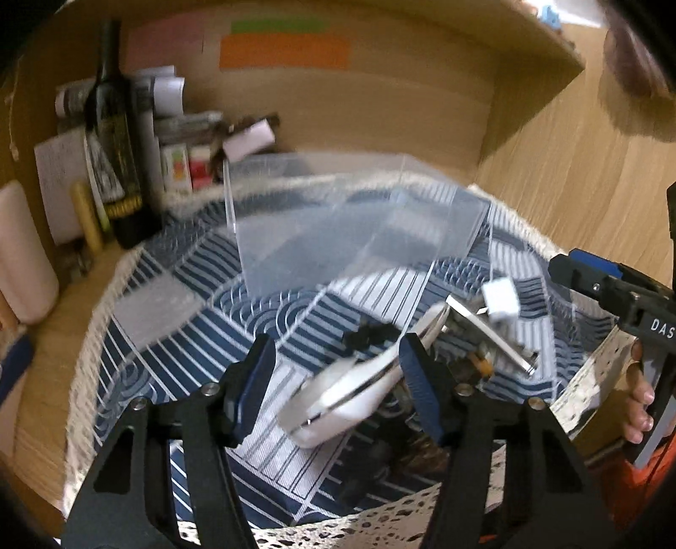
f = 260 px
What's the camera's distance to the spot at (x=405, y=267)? roughly 257 mm
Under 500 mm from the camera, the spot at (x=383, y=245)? yes
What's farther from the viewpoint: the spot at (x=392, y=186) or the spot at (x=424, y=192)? the spot at (x=392, y=186)
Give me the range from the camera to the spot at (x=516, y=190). roughly 388 mm
